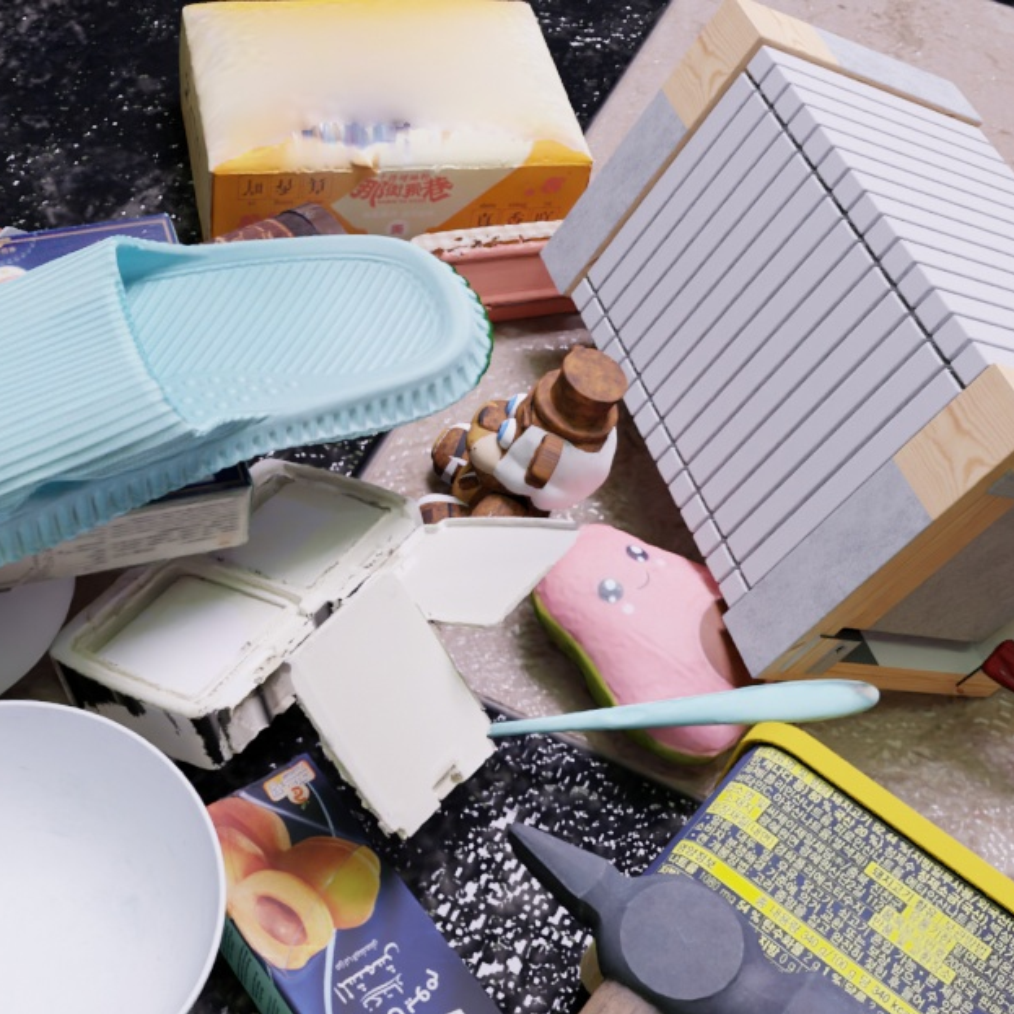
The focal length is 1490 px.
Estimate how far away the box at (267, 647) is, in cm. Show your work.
Opposite edges: (73, 617), (488, 758)
Physical span ≈ 16.7 cm
Apparent span = sqrt((488 - 73)^2 + (758 - 617)^2) = 438 px
Distance from the camera = focal length * physical span / apparent span = 1490 * 16.7 / 438 = 56.8 cm
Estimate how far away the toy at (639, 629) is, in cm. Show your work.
Opposite edges: (579, 528), (731, 747)
Physical span ≈ 11.0 cm
Apparent span = sqrt((731 - 579)^2 + (747 - 528)^2) = 267 px
Distance from the camera = focal length * physical span / apparent span = 1490 * 11.0 / 267 = 61.4 cm
